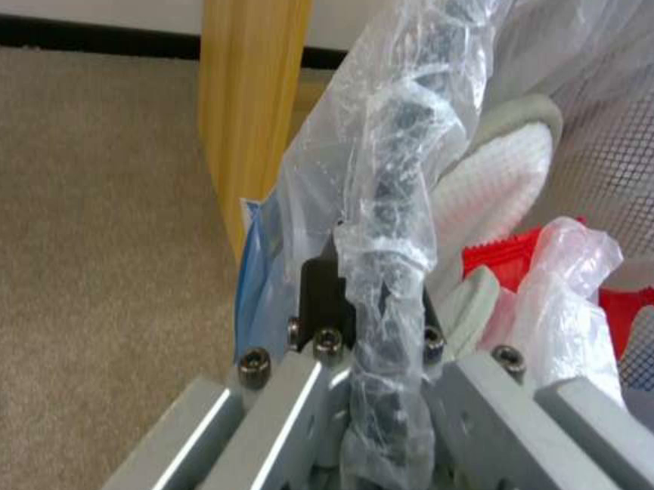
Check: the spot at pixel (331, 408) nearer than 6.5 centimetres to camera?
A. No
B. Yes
A. No
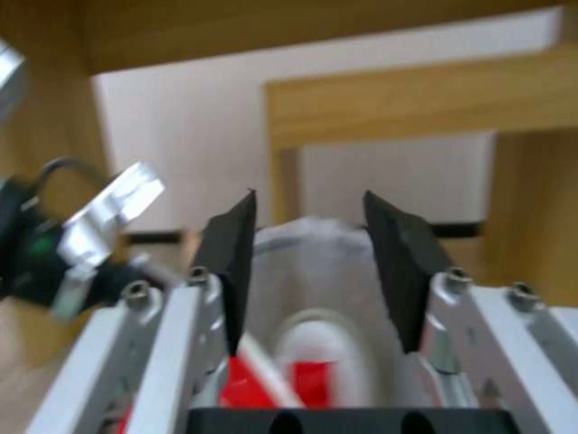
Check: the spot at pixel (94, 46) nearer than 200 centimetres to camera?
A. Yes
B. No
A. Yes
